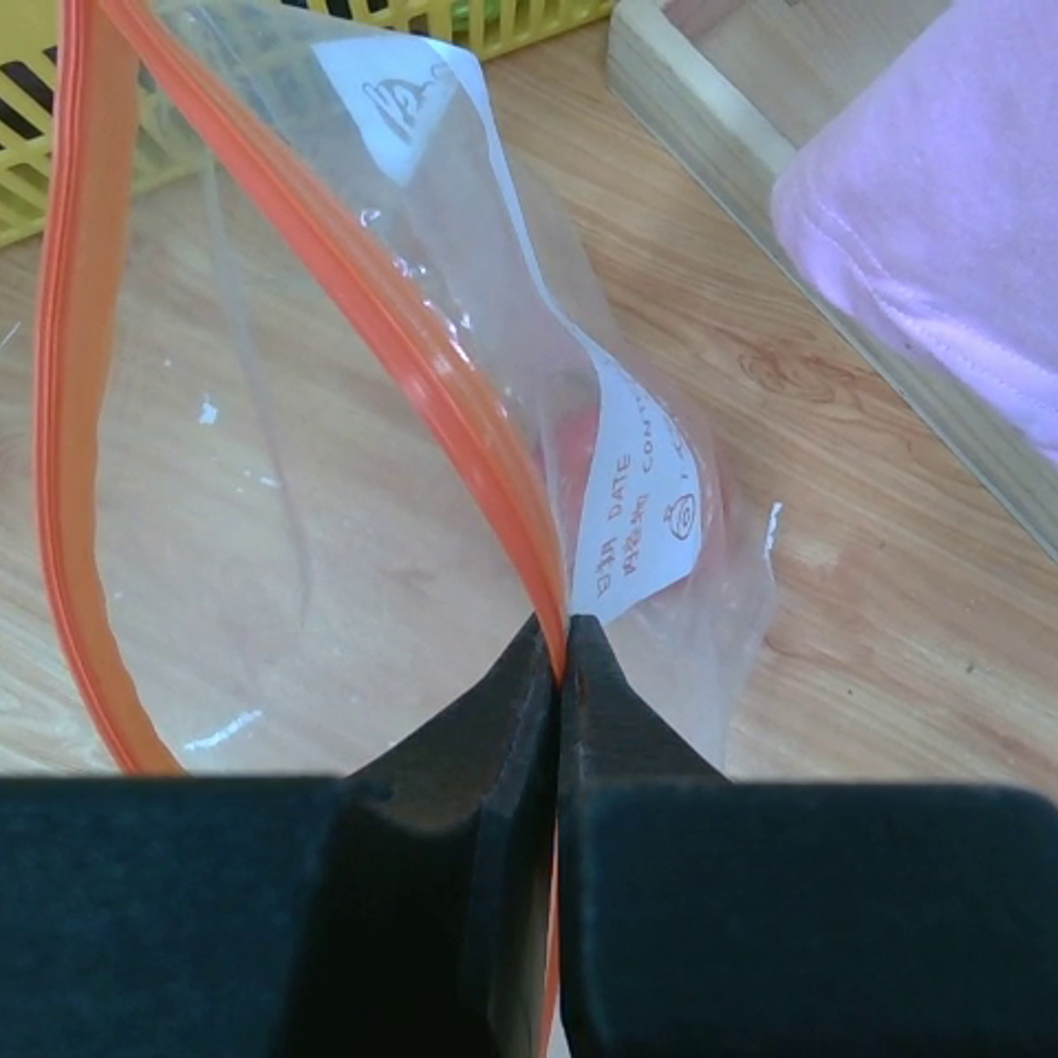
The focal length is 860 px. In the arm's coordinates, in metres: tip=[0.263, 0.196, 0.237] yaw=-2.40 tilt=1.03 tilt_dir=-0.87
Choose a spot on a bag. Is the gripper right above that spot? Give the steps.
Bag: pixel (351, 430)
Spot straight below the gripper: (548, 651)
Error right in the image ≈ -0.088 m
Error up in the image ≈ 0.095 m
Image right, in the arm's axes = (cos(yaw), sin(yaw)) = (cos(-2.40), sin(-2.40)) = (-0.737, -0.675)
Image up, in the arm's axes = (-sin(yaw), cos(yaw)) = (0.675, -0.737)
Move = error right * image right + error up * image up = -0.088 * (-0.737, -0.675) + 0.095 * (0.675, -0.737) = (0.129, -0.011) m
New position = tip + move = (0.263, 0.196) + (0.129, -0.011) = (0.392, 0.185) m
Length of the move = sqrt(0.129^2 + (-0.011)^2) = 0.129 m
Lined up (within 0.02 m)? 0.129 >= 0.02, so no
